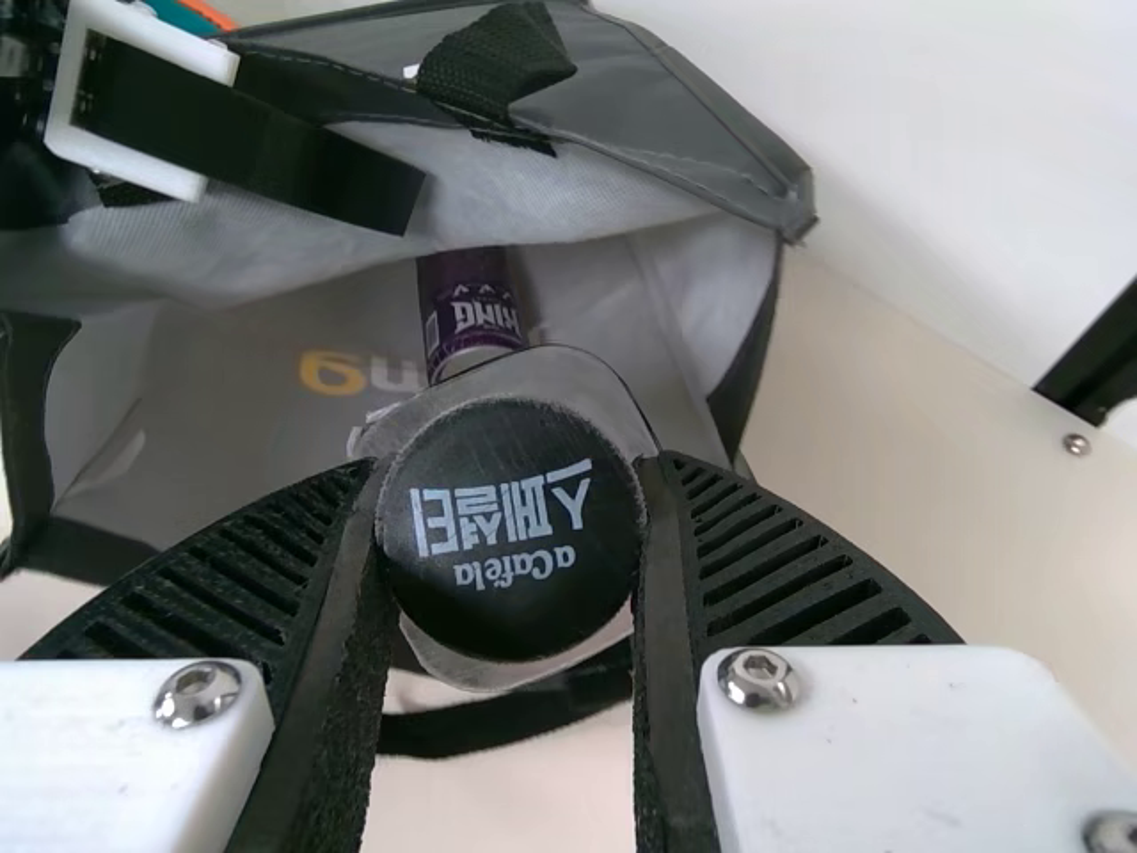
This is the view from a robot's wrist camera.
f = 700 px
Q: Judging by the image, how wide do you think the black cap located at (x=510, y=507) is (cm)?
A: 3.6
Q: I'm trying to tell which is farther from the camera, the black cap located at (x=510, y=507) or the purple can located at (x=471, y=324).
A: purple can
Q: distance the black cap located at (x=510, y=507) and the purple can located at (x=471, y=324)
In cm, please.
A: 27.5
